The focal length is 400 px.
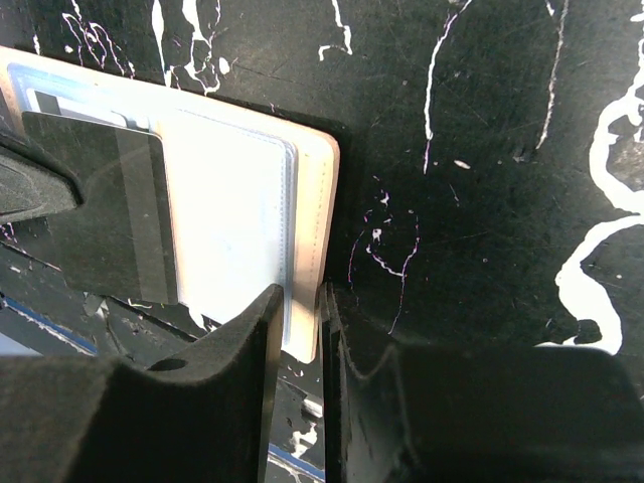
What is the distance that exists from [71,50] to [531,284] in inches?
7.20

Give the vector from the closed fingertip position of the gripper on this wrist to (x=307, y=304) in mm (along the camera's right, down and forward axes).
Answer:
(2, 6, 2)

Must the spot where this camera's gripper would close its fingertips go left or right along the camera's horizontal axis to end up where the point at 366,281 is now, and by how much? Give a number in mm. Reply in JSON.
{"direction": "right", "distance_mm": 24}

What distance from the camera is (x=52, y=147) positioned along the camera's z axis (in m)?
0.146

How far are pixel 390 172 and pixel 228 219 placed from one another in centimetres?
6.2

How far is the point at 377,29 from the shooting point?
0.101 m

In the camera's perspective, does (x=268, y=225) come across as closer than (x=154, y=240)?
Yes

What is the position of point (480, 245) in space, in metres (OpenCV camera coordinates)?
(0.048, 0.000, 0.119)

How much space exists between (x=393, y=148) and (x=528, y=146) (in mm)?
35

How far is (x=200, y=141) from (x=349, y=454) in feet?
0.353

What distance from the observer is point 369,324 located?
0.326 ft

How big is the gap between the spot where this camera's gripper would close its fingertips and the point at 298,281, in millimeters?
5

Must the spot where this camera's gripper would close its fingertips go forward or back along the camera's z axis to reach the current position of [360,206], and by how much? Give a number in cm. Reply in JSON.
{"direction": "back", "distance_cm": 1.9}

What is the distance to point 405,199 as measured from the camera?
0.400 ft

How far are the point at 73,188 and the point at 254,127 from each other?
0.085 meters

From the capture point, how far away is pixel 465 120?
10.3 cm

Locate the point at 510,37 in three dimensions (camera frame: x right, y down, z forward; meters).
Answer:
(0.043, -0.048, 0.090)

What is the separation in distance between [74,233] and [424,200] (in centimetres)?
14.7

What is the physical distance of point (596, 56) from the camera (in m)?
0.085

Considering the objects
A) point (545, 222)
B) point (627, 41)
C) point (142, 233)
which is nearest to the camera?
point (627, 41)

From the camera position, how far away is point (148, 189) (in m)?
0.153

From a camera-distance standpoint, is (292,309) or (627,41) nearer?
(627,41)

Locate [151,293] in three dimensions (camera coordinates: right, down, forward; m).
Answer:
(-0.081, 0.023, 0.186)

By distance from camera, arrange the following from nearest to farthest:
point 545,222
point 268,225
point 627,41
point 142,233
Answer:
point 627,41
point 545,222
point 268,225
point 142,233

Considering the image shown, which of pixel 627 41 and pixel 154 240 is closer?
pixel 627 41

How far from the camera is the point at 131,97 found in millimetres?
140

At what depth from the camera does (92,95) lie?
14.6 cm
